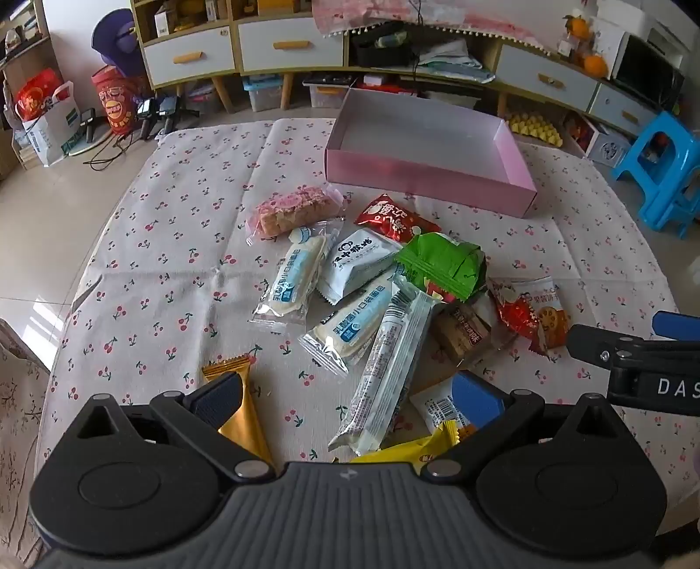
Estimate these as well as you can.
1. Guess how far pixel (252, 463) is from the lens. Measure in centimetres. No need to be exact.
6 cm
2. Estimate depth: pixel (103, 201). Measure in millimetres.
890 mm
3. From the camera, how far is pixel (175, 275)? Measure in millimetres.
305 mm
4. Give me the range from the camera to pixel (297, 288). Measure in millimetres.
273 mm
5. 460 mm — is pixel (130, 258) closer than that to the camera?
yes
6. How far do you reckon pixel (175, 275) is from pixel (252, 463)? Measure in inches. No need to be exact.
12 in
